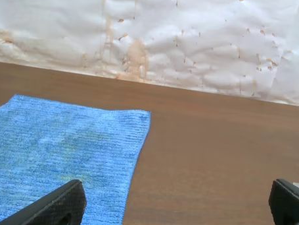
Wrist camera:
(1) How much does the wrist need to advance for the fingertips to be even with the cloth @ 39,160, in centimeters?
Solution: roughly 16.1 centimeters
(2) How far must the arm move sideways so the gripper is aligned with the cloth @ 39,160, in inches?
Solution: left 8.0 inches
